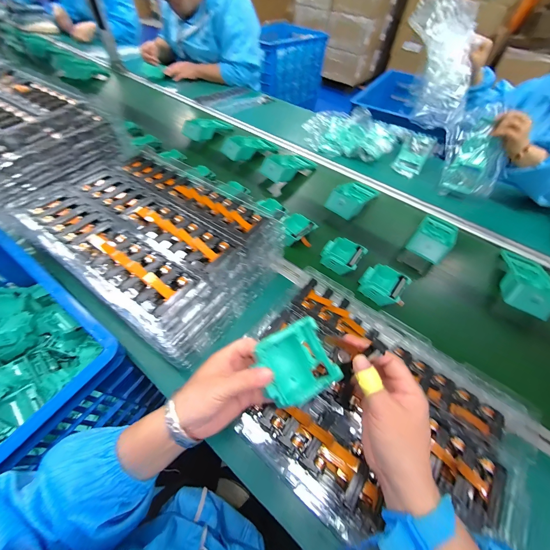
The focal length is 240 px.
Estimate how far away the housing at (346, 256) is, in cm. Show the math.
Endpoints: (324, 245), (357, 265)
Actual size ≈ 8.6 cm
Apparent size = √((357 - 324)² + (265 - 245)²) = 39 px
Depth = focal length · actual size / apparent size = 240 · 8.6 / 39 = 52.9 cm
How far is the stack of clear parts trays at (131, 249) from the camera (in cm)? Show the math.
Endpoints: (44, 189), (217, 340)
Actual size ≈ 43.0 cm
Apparent size = √((217 - 44)² + (340 - 189)²) = 230 px
Depth = focal length · actual size / apparent size = 240 · 43.0 / 230 = 44.9 cm
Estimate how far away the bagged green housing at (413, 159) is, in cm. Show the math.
Endpoints: (424, 135), (402, 175)
Actual size ≈ 16.3 cm
Apparent size = √((424 - 402)² + (175 - 135)²) = 46 px
Depth = focal length · actual size / apparent size = 240 · 16.3 / 46 = 85.0 cm
